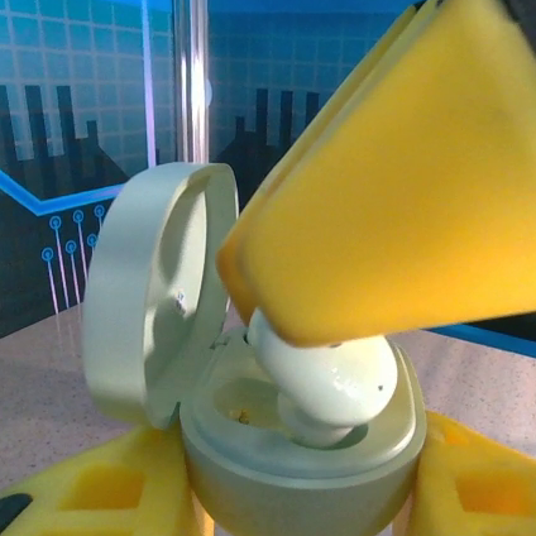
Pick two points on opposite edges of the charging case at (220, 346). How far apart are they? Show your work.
Physical size: about 5.8 cm
Edges: (104, 223), (387, 525)
Size in pixels = sqrt((387 - 104)^2 + (525 - 223)^2) = 414 px
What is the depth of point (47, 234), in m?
0.641
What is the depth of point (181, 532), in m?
0.061
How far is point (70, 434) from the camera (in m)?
0.453
